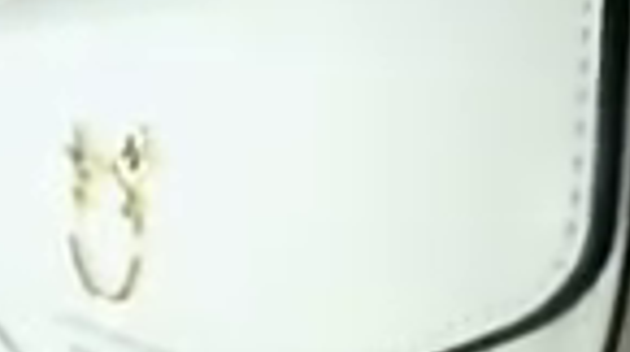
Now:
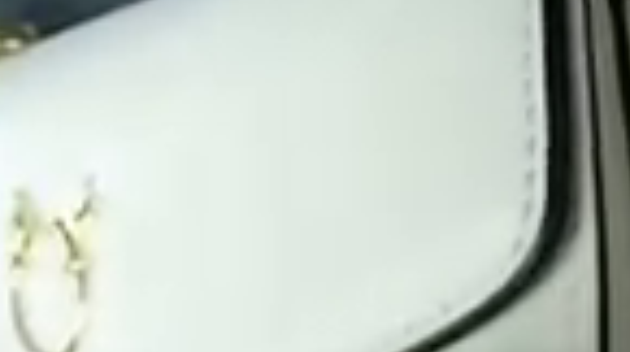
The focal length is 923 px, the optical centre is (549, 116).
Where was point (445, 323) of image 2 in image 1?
moved
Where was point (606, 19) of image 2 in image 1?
moved
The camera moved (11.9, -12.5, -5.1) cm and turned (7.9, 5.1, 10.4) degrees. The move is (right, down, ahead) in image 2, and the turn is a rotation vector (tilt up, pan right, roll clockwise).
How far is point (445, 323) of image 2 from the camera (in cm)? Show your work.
Same point in image 1: it moved, so can't triangulate
Depth ≈ 10.5 cm
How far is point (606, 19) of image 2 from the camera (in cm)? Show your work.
Same point in image 1: it moved, so can't triangulate
Depth ≈ 11.2 cm
